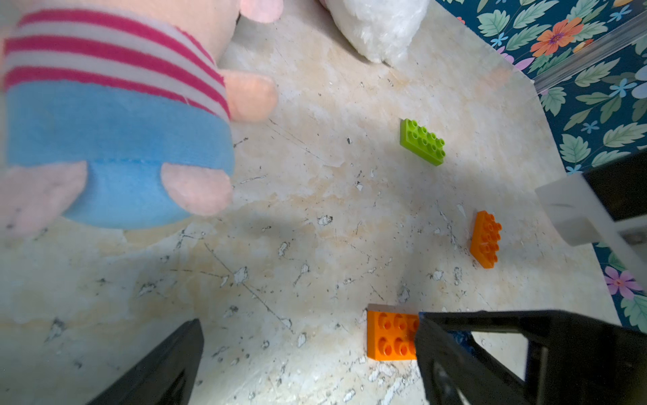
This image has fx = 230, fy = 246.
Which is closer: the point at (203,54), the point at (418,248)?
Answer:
The point at (203,54).
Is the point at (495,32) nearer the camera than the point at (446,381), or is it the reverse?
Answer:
The point at (446,381), I think.
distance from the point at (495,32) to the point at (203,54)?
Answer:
That's roughly 70.0 cm.
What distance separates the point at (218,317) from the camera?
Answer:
Roughly 13.7 cm.
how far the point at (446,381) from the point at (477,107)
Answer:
Roughly 45.6 cm.
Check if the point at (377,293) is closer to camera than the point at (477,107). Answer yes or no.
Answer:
Yes
